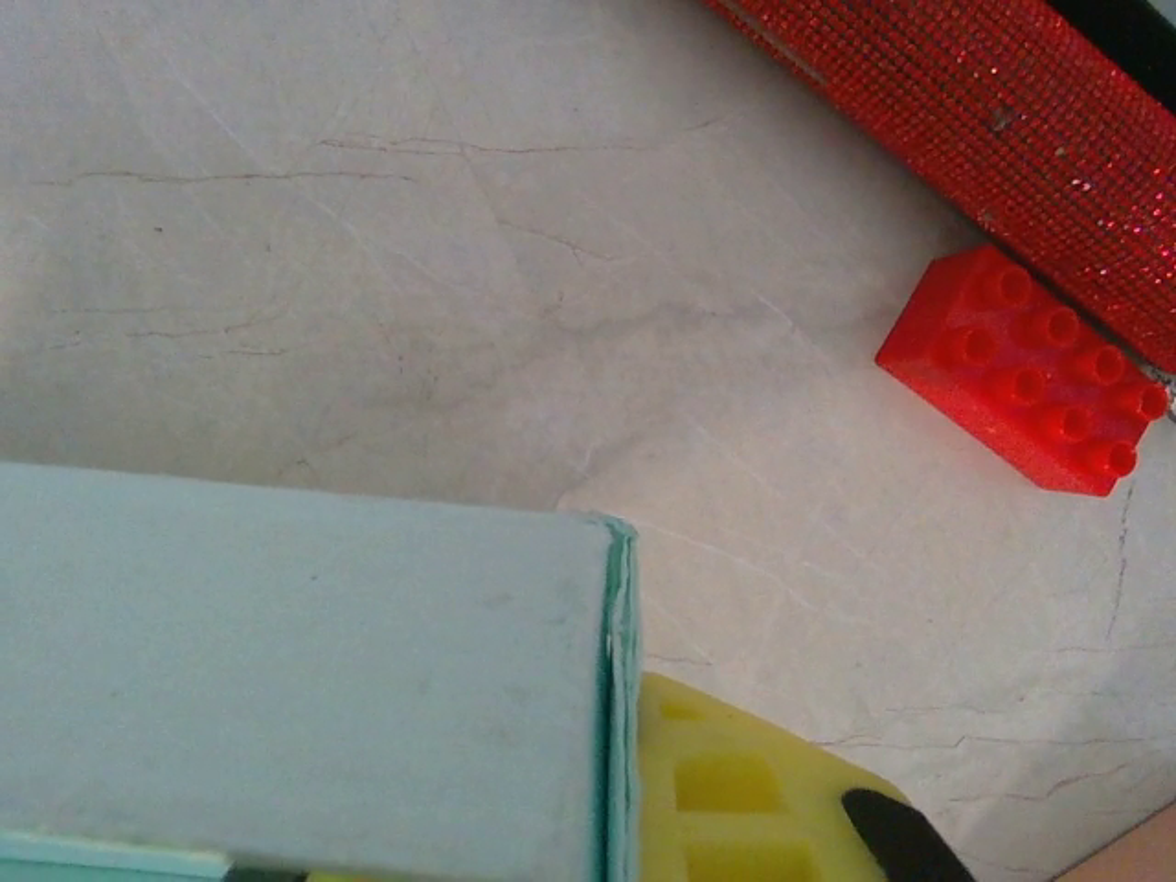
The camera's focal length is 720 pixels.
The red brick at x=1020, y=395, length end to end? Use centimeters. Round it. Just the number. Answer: 7
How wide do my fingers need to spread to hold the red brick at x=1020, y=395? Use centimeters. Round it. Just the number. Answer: 4
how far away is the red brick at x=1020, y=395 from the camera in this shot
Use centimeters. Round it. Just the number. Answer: 17
